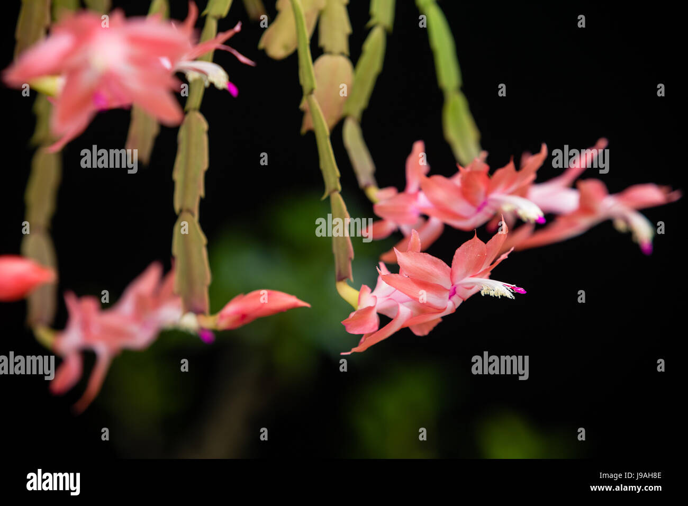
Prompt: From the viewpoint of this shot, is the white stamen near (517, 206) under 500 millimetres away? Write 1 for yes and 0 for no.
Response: 1

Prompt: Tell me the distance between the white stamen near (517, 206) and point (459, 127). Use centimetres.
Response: Close to 8.5 centimetres.

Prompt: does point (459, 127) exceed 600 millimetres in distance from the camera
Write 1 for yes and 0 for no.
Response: 0

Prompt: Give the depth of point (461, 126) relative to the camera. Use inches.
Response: 16.1 inches.

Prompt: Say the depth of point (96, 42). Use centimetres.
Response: It's roughly 24.7 centimetres from the lens.

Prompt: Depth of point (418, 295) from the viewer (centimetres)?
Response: 30.2 centimetres, roughly.

